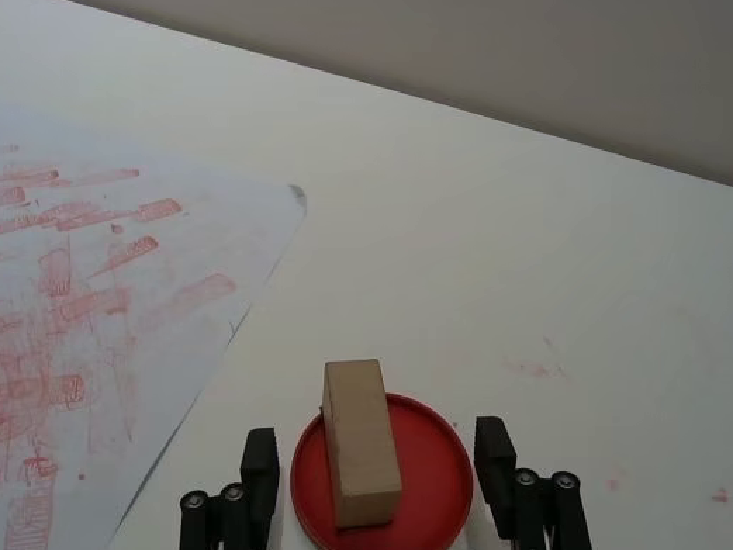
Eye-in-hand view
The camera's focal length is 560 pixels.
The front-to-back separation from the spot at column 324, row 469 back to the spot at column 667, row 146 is 163 mm.
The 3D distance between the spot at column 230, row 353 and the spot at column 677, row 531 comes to 183 mm.
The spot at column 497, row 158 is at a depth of 328 mm.
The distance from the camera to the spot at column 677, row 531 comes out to 198 mm.
